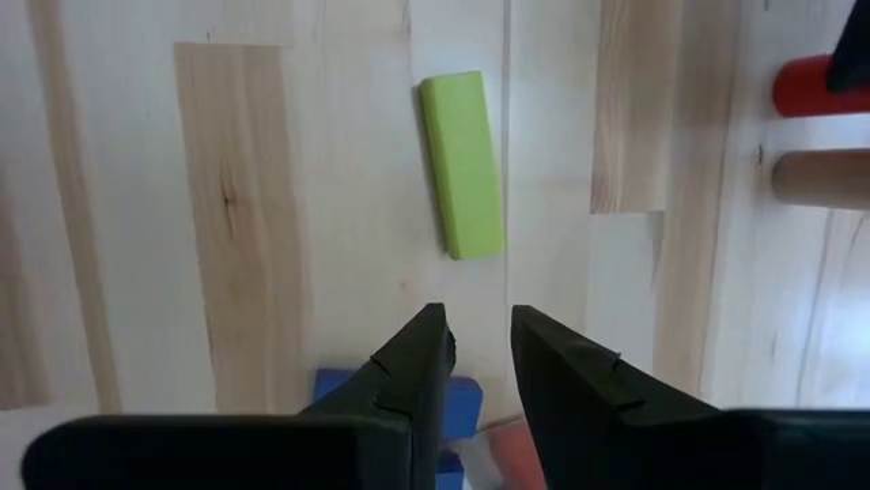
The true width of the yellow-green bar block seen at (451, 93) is 1.0 inches.
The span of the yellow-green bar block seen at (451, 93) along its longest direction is 3.0 inches.
